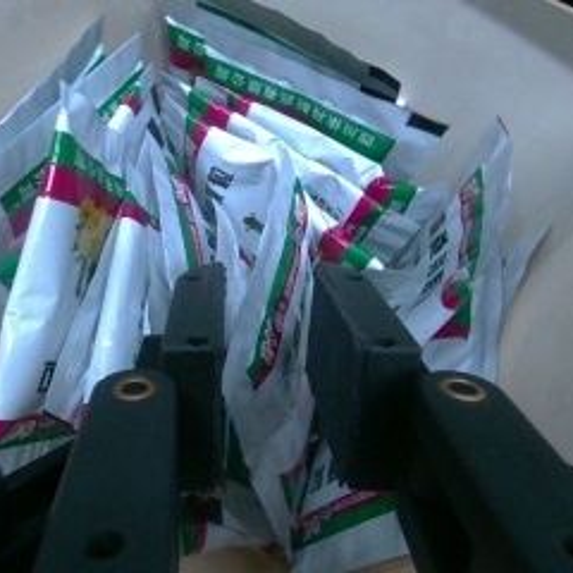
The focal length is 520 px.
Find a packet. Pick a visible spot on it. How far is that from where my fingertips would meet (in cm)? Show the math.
Where the fingertips would meet: pixel (257, 316), depth: about 11.2 cm
Packet: pixel (77, 201), depth: about 10.7 cm
Forward = object depth - fingertip depth = 10.7 - 11.2 = -0.5 cm
Right of the fingertips: about -3.8 cm
Down from the fingertips: about -2.4 cm
Straight-line distance = sqrt(forward^2 + right^2 + down^2) = sqrt((-0.5)^2 + (-3.8)^2 + (-2.4)^2) = 4.5 cm
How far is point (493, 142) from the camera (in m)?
0.133
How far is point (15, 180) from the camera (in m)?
0.110
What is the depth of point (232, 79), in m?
0.147
